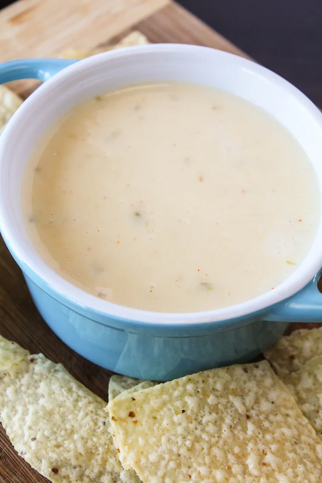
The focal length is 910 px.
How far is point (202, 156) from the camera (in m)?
0.401
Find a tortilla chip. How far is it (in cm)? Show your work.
Pixel: (123, 43)
Edge pixels: (60, 57), (146, 37)
Apparent span = √((146 − 60)² + (57 − 37)²) = 88 px
Actual span ≈ 4.5 cm
Depth = focal length × actual span / apparent span = 910 × 4.5 / 88 = 46.5 cm
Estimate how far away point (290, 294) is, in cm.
35.2
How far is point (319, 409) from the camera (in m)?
0.382
